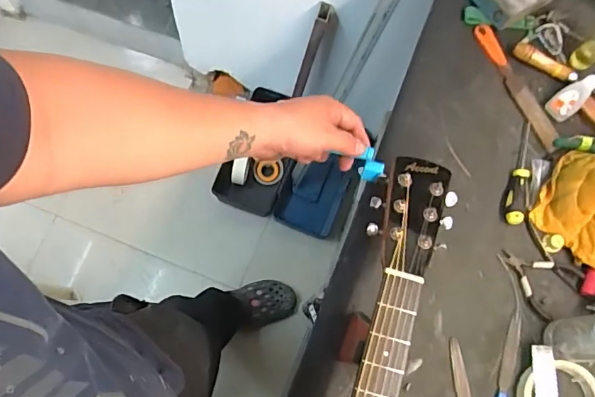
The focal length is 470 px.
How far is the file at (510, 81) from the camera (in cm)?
65.9
